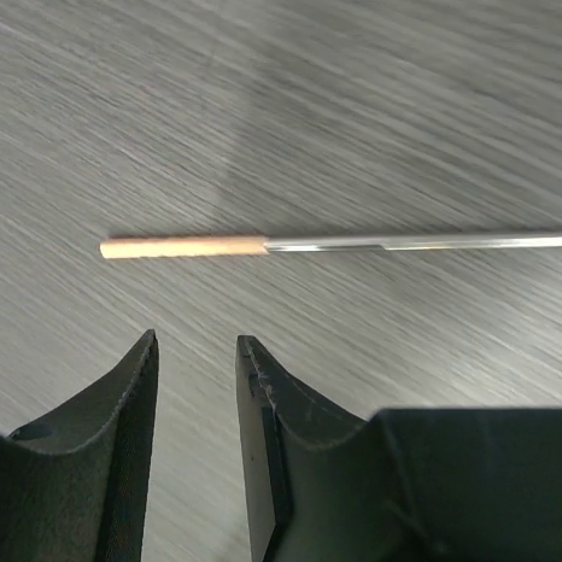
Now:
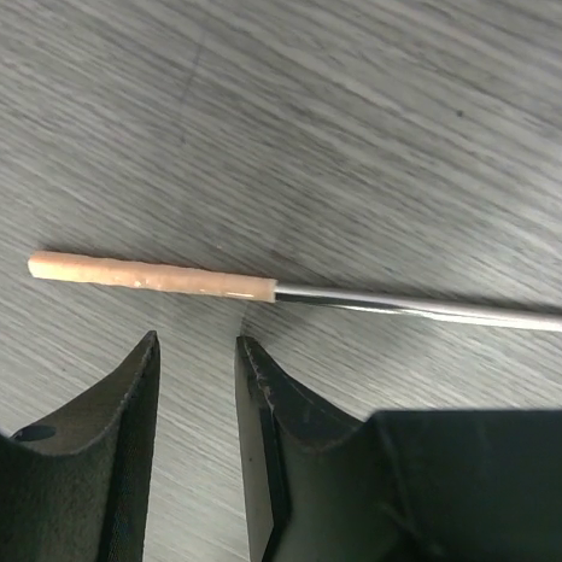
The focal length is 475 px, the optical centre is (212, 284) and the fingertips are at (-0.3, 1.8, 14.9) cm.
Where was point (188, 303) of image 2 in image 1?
[220, 266]
